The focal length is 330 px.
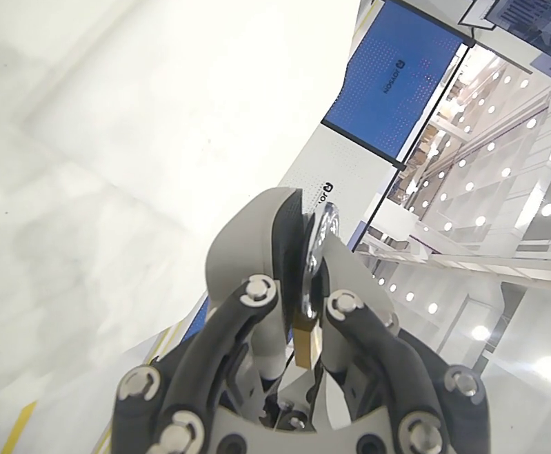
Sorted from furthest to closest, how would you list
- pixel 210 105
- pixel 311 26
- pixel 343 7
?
1. pixel 343 7
2. pixel 311 26
3. pixel 210 105

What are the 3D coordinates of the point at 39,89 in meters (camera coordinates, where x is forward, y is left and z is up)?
(0.144, 0.101, 0.059)

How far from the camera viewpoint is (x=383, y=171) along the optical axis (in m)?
3.10

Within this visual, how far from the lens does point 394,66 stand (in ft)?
10.20

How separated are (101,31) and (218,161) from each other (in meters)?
0.20

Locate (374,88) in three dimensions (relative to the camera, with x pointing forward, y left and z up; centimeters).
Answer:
(313.5, -97.5, 136.8)

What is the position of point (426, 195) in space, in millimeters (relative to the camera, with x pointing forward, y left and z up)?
(8520, -4069, 839)

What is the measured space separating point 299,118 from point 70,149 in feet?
1.30

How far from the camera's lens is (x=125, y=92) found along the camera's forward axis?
186 millimetres

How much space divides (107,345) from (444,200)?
9.33 m

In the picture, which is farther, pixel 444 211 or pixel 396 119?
pixel 444 211

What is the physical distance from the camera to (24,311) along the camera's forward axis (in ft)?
0.76

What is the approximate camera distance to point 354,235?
3176 millimetres

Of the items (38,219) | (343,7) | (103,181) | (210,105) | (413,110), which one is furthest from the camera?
(413,110)

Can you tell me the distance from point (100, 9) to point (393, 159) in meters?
3.24

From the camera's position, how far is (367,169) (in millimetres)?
3124

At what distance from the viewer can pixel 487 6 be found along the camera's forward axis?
7.440 ft

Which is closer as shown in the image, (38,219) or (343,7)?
(38,219)

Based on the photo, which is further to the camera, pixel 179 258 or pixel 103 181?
pixel 179 258

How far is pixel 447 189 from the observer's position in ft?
27.64

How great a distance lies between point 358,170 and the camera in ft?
10.30

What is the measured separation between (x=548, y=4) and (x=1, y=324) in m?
2.80

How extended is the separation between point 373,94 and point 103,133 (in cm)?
337.1
